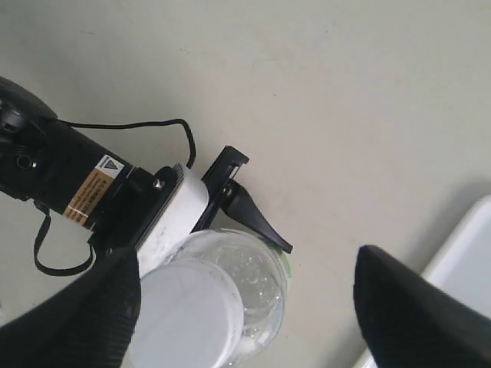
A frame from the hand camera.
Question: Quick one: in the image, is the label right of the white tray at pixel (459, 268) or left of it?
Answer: left

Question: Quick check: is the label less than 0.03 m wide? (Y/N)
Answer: Y.

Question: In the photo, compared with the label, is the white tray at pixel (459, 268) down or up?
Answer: down

